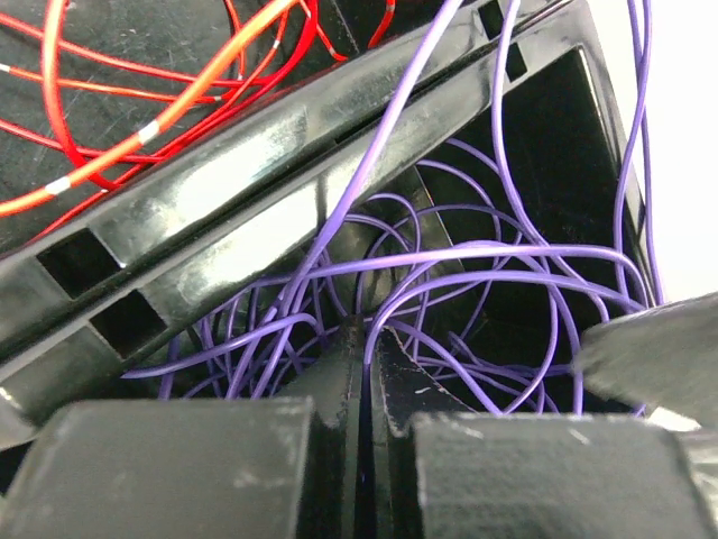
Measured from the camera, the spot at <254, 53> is 138 mm away.
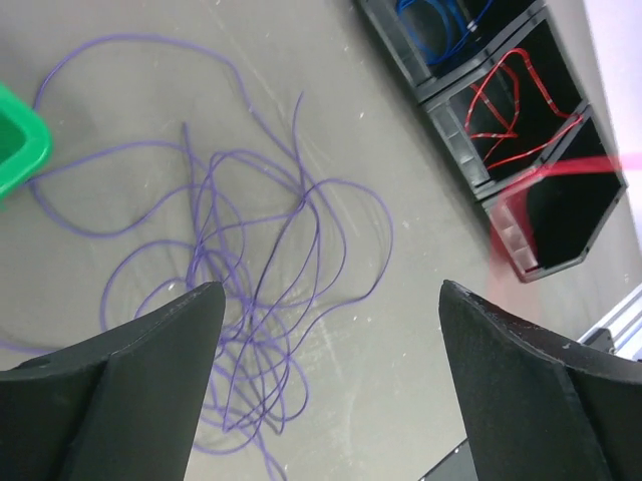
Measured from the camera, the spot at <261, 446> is 327 mm away.
